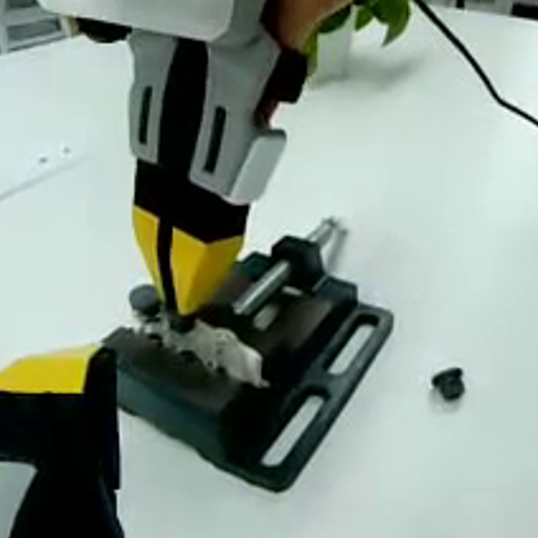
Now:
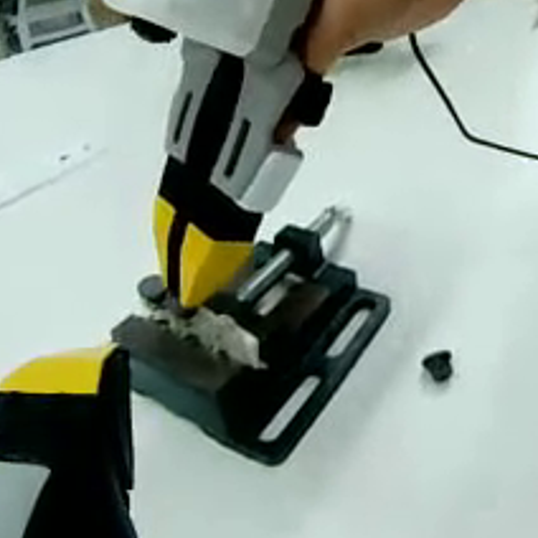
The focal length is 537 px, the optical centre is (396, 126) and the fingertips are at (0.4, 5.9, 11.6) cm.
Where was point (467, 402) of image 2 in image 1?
[476, 420]
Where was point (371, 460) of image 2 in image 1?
[377, 480]
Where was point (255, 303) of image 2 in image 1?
[253, 316]
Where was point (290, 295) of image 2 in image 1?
[289, 309]
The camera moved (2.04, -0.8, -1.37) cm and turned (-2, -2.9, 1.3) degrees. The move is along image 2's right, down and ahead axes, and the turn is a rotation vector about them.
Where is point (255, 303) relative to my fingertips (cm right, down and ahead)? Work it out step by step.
Match in image 1: (253, 316)
Lens distortion: noticeable, but triangulation still works here
Corrected for the turn = (253, 316) rotated by (2, 2.9, -1.3) degrees = (287, 296)
Parallax in x = 287 - 255 = 32 px
Pixels from centre = 287 - 396 = -109 px
Depth = (focal length × move right - pixels from centre × move ahead) / parallax = (537 × 2.04 - (-109) × (-1.37)) / 32 = (1095.48 - 149.33) / 32 = 946.15 / 32 = 29.6 cm
Right of the camera ≈ -8.3 cm
Down from the camera ≈ 10.4 cm
From the fingertips = (right, down, depth) - fingertips = (-8.3, 10.4, 29.6) - (0.4, 5.9, 11.6) = (-8.7, 4.5, 18.0) cm
Between the fingers? no
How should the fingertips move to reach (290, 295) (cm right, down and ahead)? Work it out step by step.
Match in image 1: (289, 309)
Lens distortion: noticeable, but triangulation still works here
Corrected for the turn = (289, 309) rotated by (2, 2.9, -1.3) degrees = (322, 289)
Parallax in x = 322 - 290 = 32 px
Pixels from centre = 322 - 396 = -74 px
Depth = (focal length × move right - pixels from centre × move ahead) / parallax = (537 × 2.04 - (-74) × (-1.37)) / 32 = (1095.48 - 101.38) / 32 = 994.1 / 32 = 31.1 cm
Right of the camera ≈ -6.5 cm
Down from the camera ≈ 10.3 cm
From the fingertips = (right, down, depth) - fingertips = (-6.5, 10.3, 31.1) - (0.4, 5.9, 11.6) = (-6.9, 4.4, 19.5) cm
Between the fingers? no
